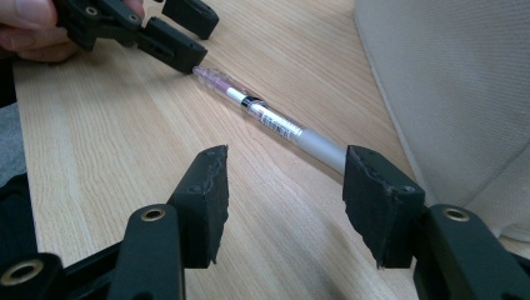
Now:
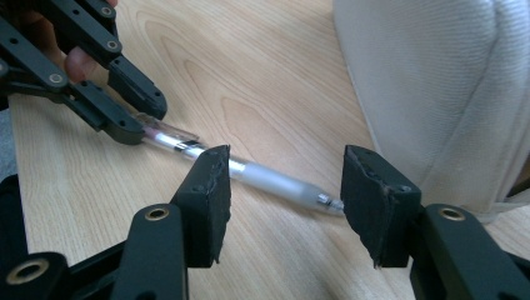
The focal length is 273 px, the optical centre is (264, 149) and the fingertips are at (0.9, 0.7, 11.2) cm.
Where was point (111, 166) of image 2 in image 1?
[126, 171]
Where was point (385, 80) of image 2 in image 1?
[427, 85]
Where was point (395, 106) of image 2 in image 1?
[440, 115]
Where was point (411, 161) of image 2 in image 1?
[460, 176]
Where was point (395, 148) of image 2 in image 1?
[437, 159]
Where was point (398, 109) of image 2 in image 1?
[444, 118]
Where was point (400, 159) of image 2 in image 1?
[443, 172]
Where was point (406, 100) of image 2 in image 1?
[458, 109]
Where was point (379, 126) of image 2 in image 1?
[414, 134]
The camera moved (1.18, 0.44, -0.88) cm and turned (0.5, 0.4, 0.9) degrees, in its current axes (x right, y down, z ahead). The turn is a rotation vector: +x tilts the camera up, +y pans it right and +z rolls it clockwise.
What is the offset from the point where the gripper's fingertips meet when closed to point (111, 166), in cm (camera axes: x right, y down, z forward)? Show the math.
Same point in image 1: (126, 171)
Lens distortion: small
Without the rotation = (126, 171) rotated by (-0.5, -0.4, -0.9) degrees = (124, 176)
Shift in x = 124 - 111 = 13 px
Pixels from centre = 124 - 264 = -140 px
Depth = (focal length * move right - pixels from centre * move ahead) / shift = (273 * 1.18 - (-140) * (-0.88)) / 13 = (322.14 - 123.2) / 13 = 198.94 / 13 = 15.3 cm
Right of the camera = (x - centre x) * depth / focal length = (111 - 264) * 15.3 / 273 = -8.6 cm
Down from the camera = (y - centre y) * depth / focal length = (166 - 149) * 15.3 / 273 = 1.0 cm
Offset = (right, down, depth) - fingertips = (-8.6, 1.0, 15.3) - (0.9, 0.7, 11.2) = (-9.5, 0.3, 4.1) cm
Would the fingertips close on that exact spot? no
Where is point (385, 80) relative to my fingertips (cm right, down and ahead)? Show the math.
Same point in image 1: (427, 85)
Lens distortion: small
Without the rotation = (427, 85) rotated by (-0.5, -0.4, -0.9) degrees = (423, 85)
Shift in x = 423 - 385 = 38 px
Pixels from centre = 423 - 264 = 159 px
Depth = (focal length * move right - pixels from centre * move ahead) / shift = (273 * 1.18 - 159 * (-0.88)) / 38 = (322.14 - (-139.92)) / 38 = 462.06 / 38 = 12.2 cm
Right of the camera = (x - centre x) * depth / focal length = (385 - 264) * 12.2 / 273 = 5.4 cm
Down from the camera = (y - centre y) * depth / focal length = (80 - 149) * 12.2 / 273 = -3.1 cm
Offset = (right, down, depth) - fingertips = (5.4, -3.1, 12.2) - (0.9, 0.7, 11.2) = (4.5, -3.8, 1.0) cm
Would the fingertips close on that exact spot? no
